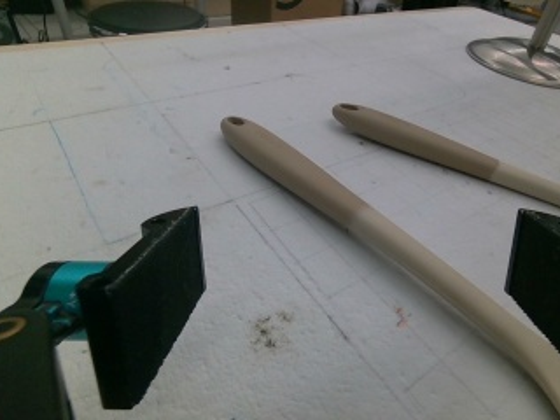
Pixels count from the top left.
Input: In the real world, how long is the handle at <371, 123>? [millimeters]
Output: About 114 mm.
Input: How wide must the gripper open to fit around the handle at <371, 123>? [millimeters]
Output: About 19 mm.
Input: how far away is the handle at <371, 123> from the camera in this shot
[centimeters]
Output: About 25.8 cm.
